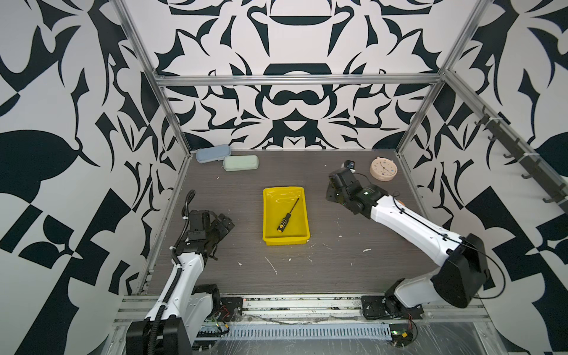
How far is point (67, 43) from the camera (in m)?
0.58
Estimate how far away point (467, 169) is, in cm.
82.7
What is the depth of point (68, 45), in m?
0.58
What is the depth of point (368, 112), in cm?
110.5
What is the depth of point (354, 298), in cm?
78.4
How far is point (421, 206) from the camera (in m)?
1.06
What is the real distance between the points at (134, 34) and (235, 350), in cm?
112.0
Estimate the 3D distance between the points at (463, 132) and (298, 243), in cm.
75.7
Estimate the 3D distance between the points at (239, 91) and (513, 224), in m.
1.08
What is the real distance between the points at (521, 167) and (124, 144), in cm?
123.3
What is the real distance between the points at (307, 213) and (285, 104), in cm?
52.1
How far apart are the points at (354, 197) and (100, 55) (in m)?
0.88
